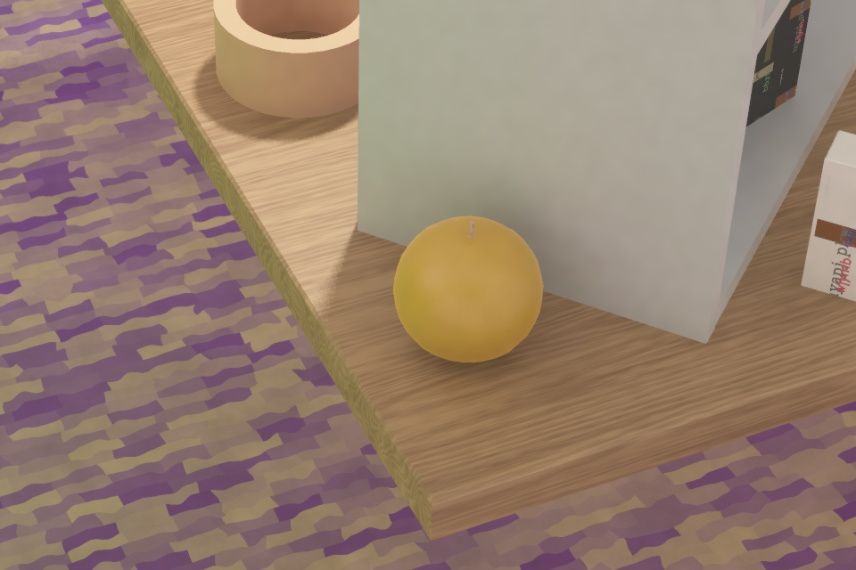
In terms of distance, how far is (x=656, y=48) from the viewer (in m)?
1.114

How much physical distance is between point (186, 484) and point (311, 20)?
78.9 centimetres

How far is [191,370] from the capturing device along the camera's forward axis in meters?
2.221

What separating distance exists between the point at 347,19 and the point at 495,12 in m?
0.273

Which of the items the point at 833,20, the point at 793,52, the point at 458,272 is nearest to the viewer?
the point at 458,272

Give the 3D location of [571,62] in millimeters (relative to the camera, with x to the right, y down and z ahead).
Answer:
(72, -112, 1142)

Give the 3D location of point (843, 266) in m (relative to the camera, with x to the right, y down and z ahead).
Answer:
(0.227, -0.010, 1.237)

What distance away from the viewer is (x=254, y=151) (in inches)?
52.46

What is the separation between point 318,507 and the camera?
209.1 centimetres

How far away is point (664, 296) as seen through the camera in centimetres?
121.2

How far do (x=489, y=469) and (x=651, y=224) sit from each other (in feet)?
0.513

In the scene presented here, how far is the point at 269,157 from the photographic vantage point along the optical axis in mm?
1329

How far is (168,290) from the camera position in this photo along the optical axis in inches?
90.81

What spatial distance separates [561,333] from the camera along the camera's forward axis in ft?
4.014

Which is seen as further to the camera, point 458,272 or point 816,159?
point 816,159

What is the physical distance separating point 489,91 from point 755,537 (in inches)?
39.29

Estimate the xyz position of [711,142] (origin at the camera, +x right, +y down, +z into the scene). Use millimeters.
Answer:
(142, -71, 1135)

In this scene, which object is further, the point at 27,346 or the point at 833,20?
the point at 27,346

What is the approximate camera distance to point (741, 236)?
4.154 feet

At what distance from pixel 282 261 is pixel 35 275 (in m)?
1.103

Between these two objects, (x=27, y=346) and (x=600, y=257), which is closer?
(x=600, y=257)

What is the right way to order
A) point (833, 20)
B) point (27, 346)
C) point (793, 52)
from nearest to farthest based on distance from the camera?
point (793, 52) < point (833, 20) < point (27, 346)

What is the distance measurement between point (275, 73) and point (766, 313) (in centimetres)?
32.4
